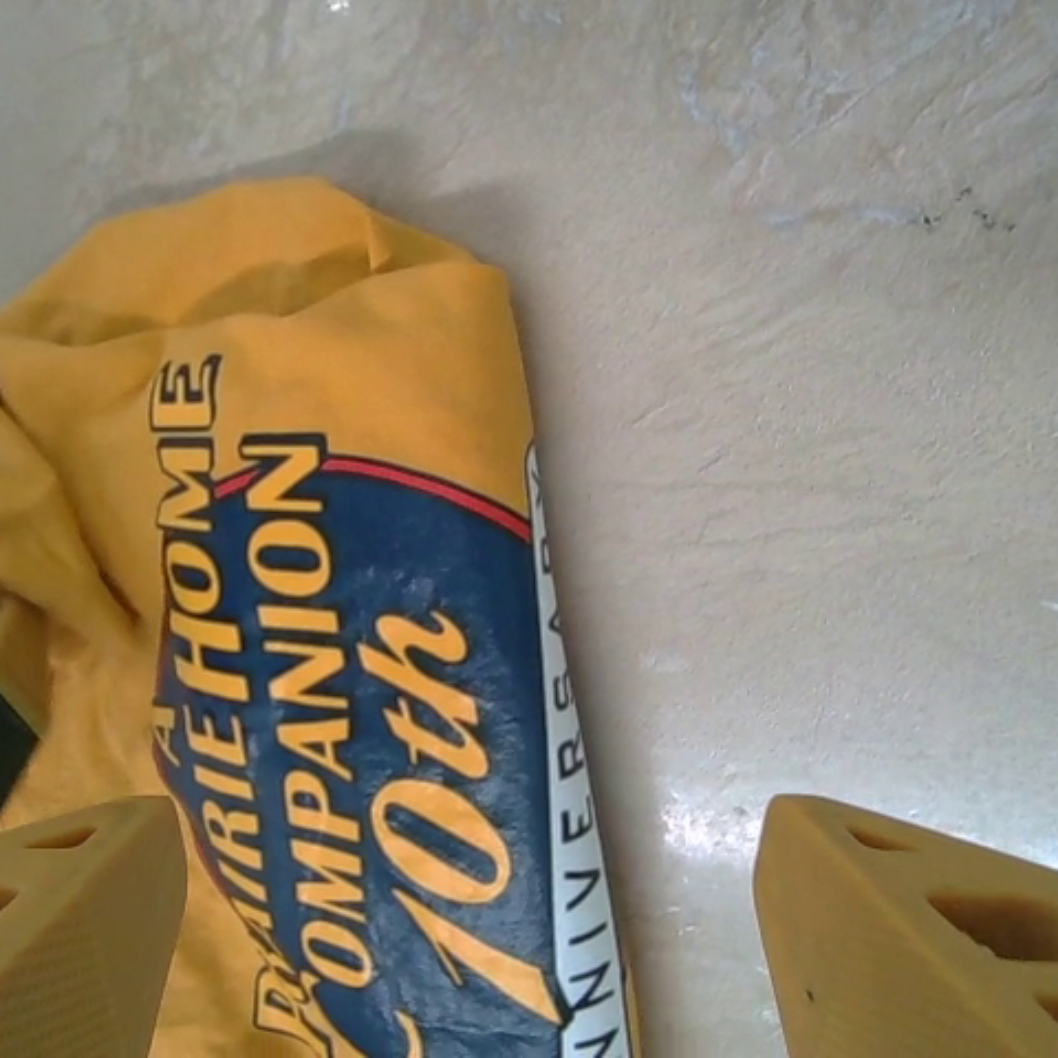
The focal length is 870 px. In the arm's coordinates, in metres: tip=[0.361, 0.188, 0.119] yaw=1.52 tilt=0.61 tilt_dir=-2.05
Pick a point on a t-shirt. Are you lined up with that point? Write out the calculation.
T-shirt: pixel (51, 463)
Spot straight below the gripper: (748, 591)
Gap right in the picture ≈ -0.184 m
Gap up in the picture ≈ 0.017 m
Picture right, in the arm's axes = (cos(yaw), sin(yaw)) = (cos(1.52), sin(1.52)) = (0.051, 0.999)
Picture up, in the arm's axes = (-sin(yaw), cos(yaw)) = (-0.999, 0.051)
Move = gap right × picture right + gap up × picture up = -0.184 × (0.051, 0.999) + 0.017 × (-0.999, 0.051) = (-0.026, -0.183) m
New position = tip + move = (0.361, 0.188) + (-0.026, -0.183) = (0.335, 0.005) m
Distance to move = √((-0.026)² + (-0.183)²) = 0.185 m
Lined up (within 0.02 m)? 0.185 ≥ 0.02, so no
